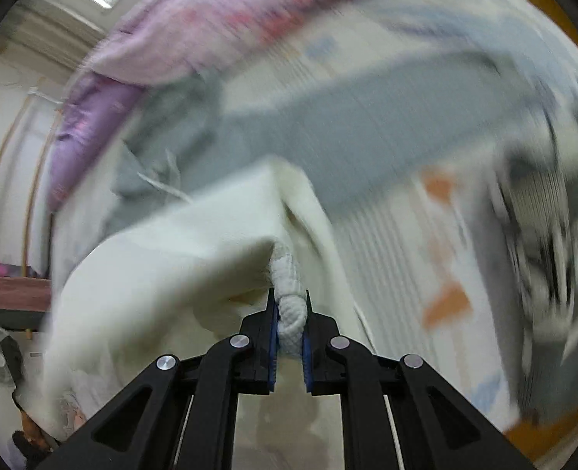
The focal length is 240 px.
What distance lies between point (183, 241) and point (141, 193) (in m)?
0.31

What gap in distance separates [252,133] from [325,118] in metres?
0.11

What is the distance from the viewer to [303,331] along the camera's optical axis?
8.8cm

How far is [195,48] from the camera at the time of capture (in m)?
0.34

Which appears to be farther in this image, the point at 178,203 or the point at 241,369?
the point at 178,203

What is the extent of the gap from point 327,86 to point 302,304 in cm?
30.8

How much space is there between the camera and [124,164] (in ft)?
1.35

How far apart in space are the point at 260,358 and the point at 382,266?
0.18m

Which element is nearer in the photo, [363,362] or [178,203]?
[363,362]

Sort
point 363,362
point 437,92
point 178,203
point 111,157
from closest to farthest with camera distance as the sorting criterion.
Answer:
point 363,362 → point 437,92 → point 178,203 → point 111,157

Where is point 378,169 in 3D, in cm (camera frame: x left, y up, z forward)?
(-9.6, 7.0, 23.7)

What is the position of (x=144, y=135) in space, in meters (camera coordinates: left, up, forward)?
(0.306, 0.215, 0.409)

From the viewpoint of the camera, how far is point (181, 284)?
13.7 cm

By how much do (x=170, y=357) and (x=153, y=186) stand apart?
0.38 meters

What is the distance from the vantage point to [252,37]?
311 mm

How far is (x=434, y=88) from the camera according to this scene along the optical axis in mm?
223

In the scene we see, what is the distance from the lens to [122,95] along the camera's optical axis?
1.414 feet

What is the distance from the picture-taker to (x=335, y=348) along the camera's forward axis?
0.07 meters

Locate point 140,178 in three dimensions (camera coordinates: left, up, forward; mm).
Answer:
(286, 110, 388)

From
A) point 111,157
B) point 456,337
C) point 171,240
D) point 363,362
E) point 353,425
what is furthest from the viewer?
point 111,157

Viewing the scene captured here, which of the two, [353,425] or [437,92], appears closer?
[353,425]

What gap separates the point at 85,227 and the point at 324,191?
26.64 inches

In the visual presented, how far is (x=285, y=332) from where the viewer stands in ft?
0.29
